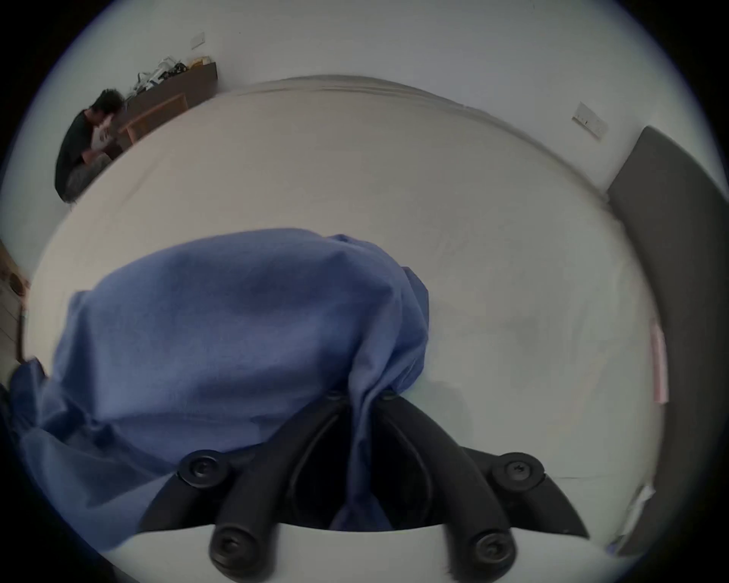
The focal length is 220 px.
What's the camera depth reading for point (458, 222) in mm? Format: JSON
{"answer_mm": 197}

Out of point (279, 163) and point (481, 126), which is closer in? Format: JSON
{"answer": "point (279, 163)"}

Let me know whether point (508, 224) is farther from the camera than 90 mm. Format: JSON
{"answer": true}

Order point (538, 405) and point (471, 255) by distance to the camera: which is closest? Format: JSON
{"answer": "point (538, 405)"}

